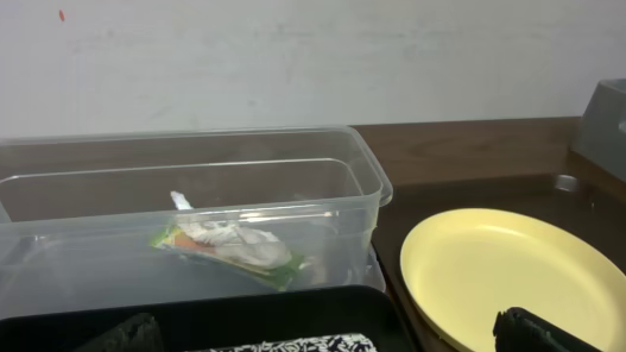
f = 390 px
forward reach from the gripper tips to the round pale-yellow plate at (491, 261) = 0.22 m.
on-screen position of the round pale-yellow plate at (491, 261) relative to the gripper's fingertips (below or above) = Above.
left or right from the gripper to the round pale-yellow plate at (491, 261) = Right.
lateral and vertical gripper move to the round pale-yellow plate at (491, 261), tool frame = Right by 0.15 m; down by 0.14 m.
